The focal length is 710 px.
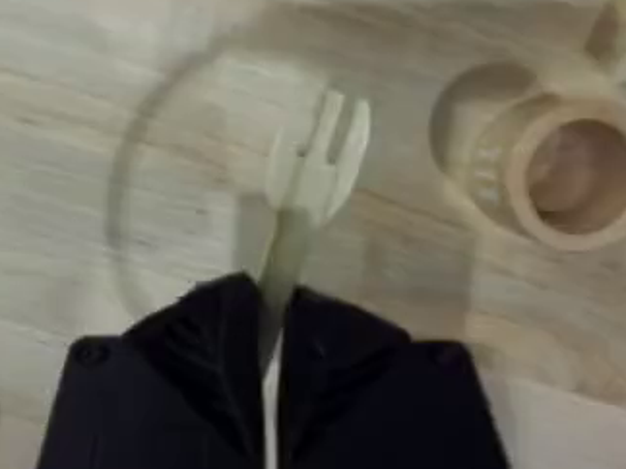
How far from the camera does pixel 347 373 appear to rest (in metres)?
0.15

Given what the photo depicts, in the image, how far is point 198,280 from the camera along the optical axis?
0.34m

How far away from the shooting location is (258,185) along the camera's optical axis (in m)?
0.33

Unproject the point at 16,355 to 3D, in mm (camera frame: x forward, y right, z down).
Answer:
(339, -146, 60)

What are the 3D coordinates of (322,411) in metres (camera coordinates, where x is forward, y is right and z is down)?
(0.134, 0.002, 0.034)

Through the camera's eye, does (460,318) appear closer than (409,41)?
No

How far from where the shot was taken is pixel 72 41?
1.042 feet

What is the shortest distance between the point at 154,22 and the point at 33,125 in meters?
0.07

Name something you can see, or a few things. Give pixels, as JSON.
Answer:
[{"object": "fork", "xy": [307, 183]}]

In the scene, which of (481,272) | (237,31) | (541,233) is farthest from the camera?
(481,272)

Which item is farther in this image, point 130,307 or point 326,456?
point 130,307

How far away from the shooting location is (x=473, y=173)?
32.3 centimetres

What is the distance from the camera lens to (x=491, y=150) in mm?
304

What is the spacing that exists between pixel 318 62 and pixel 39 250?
15.9 centimetres

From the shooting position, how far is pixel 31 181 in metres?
0.33

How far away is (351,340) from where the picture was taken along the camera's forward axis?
15.8cm

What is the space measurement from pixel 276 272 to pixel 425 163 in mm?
162

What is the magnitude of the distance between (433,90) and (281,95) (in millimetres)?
69
